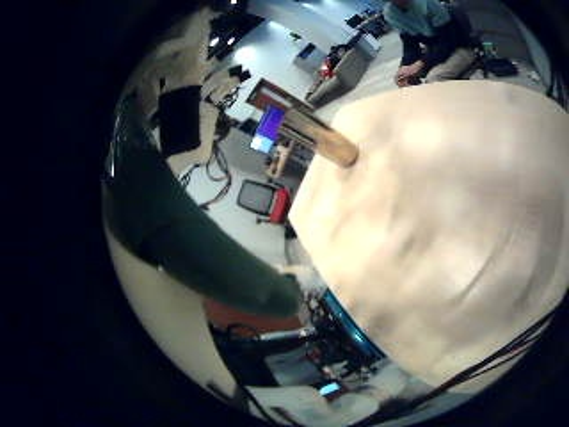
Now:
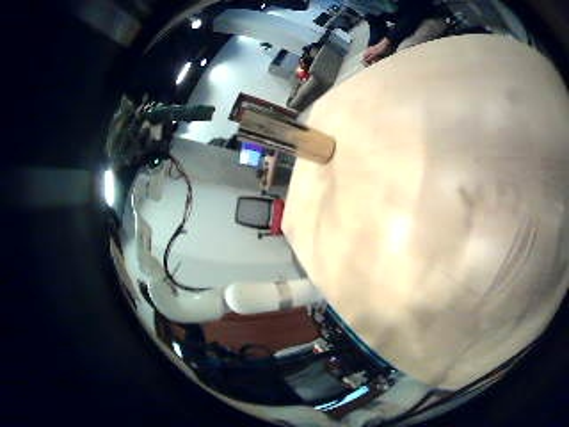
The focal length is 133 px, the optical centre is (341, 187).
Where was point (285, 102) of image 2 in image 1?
[303, 95]
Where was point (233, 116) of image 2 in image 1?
[250, 100]
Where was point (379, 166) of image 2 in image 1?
[396, 179]
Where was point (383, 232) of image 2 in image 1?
[391, 232]
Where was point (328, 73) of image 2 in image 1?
[351, 76]
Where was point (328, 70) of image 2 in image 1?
[352, 73]
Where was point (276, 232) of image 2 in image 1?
[276, 220]
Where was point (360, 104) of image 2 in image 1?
[386, 121]
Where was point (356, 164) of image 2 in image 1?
[375, 173]
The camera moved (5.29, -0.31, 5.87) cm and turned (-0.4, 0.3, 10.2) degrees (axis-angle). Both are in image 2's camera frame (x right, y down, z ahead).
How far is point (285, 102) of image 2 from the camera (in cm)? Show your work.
Same point in image 1: (303, 95)
Lens distortion: too large to triangulate
Depth ≈ 325.0 cm
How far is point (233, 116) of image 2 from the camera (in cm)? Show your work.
Same point in image 1: (250, 100)
Lens distortion: too large to triangulate
Depth ≈ 243.0 cm
